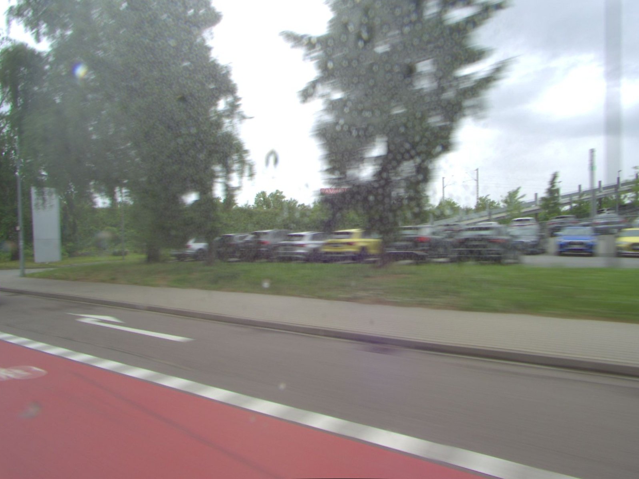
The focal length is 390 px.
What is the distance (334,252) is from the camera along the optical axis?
15829 millimetres

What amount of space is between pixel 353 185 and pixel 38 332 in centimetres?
771

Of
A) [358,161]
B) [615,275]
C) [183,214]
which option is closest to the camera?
[615,275]

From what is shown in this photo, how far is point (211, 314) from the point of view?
8.79 meters

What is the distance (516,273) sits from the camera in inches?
370

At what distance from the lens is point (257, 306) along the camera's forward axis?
929cm

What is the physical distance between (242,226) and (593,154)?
4054cm

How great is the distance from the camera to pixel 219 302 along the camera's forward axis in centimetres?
1012

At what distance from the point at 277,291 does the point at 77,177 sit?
12.1 meters

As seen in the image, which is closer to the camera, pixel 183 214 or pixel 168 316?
pixel 168 316

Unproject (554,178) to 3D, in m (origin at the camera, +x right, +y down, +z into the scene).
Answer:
(22.03, -5.50, 35.83)

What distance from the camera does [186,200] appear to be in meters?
14.9

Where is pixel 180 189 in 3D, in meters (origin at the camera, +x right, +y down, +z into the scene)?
(-4.87, -1.70, 14.10)

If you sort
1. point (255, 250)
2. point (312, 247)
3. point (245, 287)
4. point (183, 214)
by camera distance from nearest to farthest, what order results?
point (245, 287) → point (183, 214) → point (312, 247) → point (255, 250)

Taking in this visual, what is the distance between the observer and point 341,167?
1000 centimetres

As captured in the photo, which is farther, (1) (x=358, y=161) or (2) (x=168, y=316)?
(1) (x=358, y=161)

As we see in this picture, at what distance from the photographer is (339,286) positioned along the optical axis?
10.3 m

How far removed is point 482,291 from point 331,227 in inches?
173

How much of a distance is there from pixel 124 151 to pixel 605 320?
16876mm

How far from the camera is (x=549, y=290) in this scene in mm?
7822

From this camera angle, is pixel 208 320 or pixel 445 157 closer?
pixel 208 320

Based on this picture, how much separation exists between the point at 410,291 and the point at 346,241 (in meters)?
7.14

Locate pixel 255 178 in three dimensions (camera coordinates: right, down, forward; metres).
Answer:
(-3.79, -3.48, 23.60)
